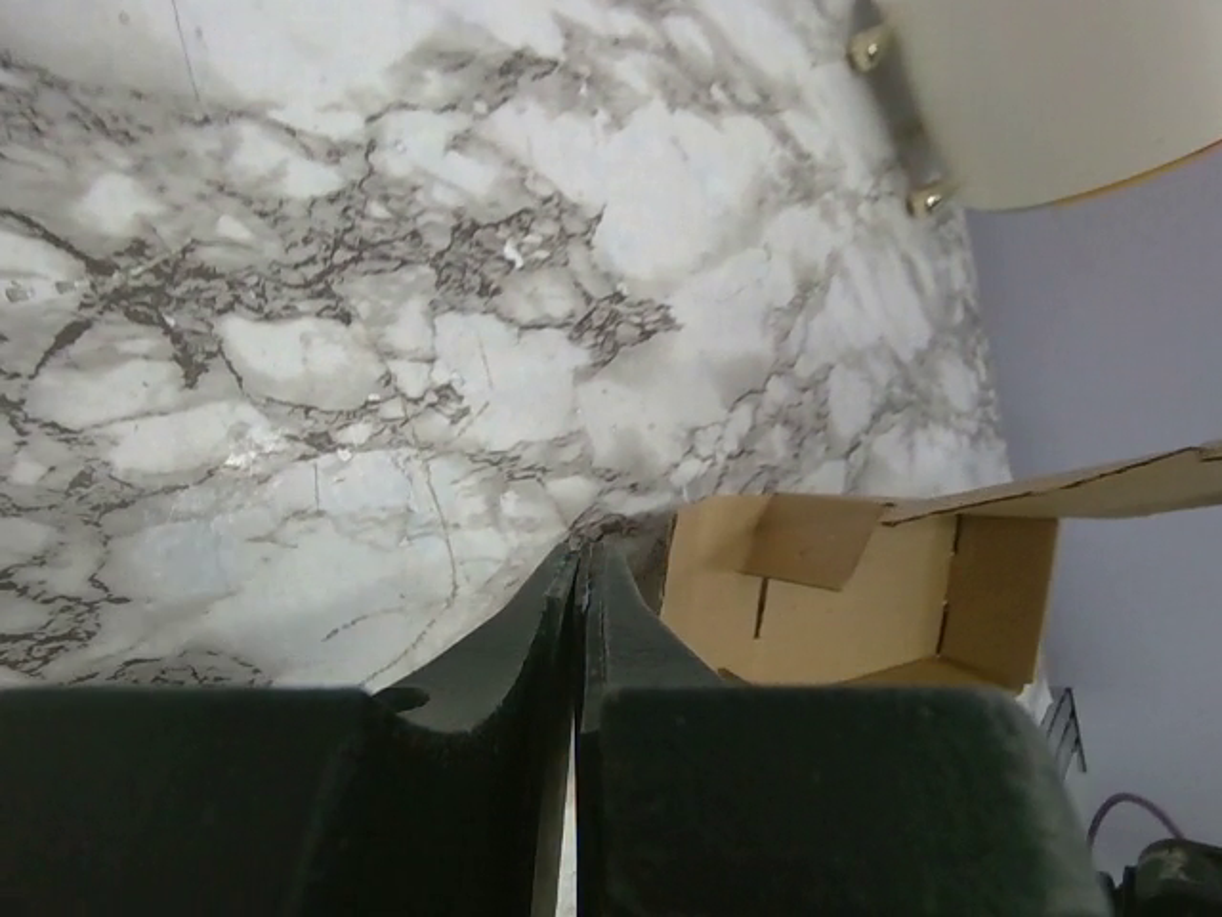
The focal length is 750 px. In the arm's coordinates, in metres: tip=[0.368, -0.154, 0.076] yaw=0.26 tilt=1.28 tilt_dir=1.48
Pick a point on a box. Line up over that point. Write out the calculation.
Box: pixel (898, 572)
Going straight down, the gripper lands at: (395, 583)
Offset right in the picture: about 0.269 m
Offset up in the picture: about 0.020 m
Picture right, in the arm's axes = (cos(yaw), sin(yaw)) = (cos(0.26), sin(0.26)) = (0.966, 0.257)
Picture up, in the arm's axes = (-sin(yaw), cos(yaw)) = (-0.257, 0.966)
Move = offset right * picture right + offset up * picture up = 0.269 * (0.966, 0.257) + 0.020 * (-0.257, 0.966) = (0.255, 0.088) m
New position = tip + move = (0.368, -0.154) + (0.255, 0.088) = (0.623, -0.066) m
Distance to move = sqrt(0.255^2 + 0.088^2) = 0.270 m
Lined up already (within 0.02 m)? 0.270 >= 0.02, so no
